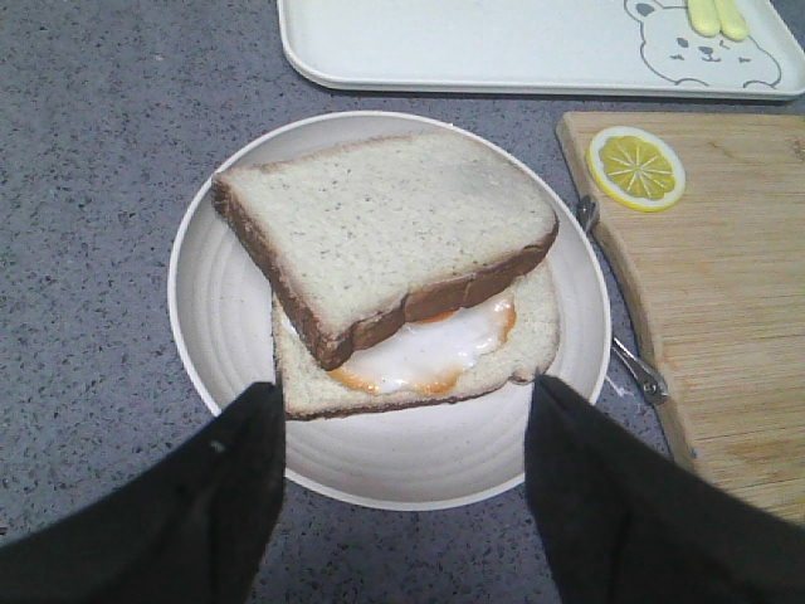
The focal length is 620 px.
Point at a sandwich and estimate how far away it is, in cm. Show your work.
Location: (400, 246)
Edges: (273, 298), (553, 242)
Apparent size = √((553 − 273)² + (298 − 242)²) = 286 px
Real size ≈ 13.0 cm
Distance from the camera = focal length × real size ÷ apparent size = 620 × 13.0 ÷ 286 = 28.2 cm
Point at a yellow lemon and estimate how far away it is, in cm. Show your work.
Location: (633, 164)
Edges: (589, 145), (683, 192)
Apparent size = √((683 − 589)² + (192 − 145)²) = 105 px
Real size ≈ 5.9 cm
Distance from the camera = focal length × real size ÷ apparent size = 620 × 5.9 ÷ 105 = 34.8 cm
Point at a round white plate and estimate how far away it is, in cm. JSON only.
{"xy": [443, 456], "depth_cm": 26.3}
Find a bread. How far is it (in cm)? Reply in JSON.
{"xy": [372, 235], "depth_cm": 26.2}
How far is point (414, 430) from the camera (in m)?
0.270
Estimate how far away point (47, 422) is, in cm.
24.6
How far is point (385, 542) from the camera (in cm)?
24.8
